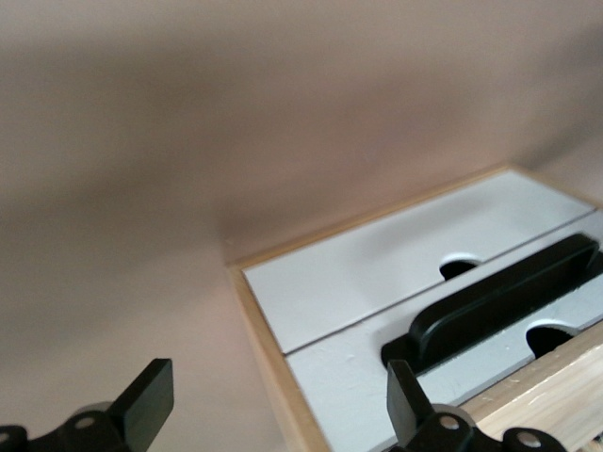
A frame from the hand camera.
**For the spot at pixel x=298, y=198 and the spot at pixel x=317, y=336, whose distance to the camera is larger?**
spot at pixel x=298, y=198

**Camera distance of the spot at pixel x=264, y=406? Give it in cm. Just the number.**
47.9

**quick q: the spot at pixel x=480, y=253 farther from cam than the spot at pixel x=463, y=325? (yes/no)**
yes

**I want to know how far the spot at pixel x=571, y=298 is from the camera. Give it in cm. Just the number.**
27.5

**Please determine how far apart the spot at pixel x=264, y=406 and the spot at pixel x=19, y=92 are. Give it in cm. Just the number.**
42.7

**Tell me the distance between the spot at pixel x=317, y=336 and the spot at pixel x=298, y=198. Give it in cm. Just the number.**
13.0

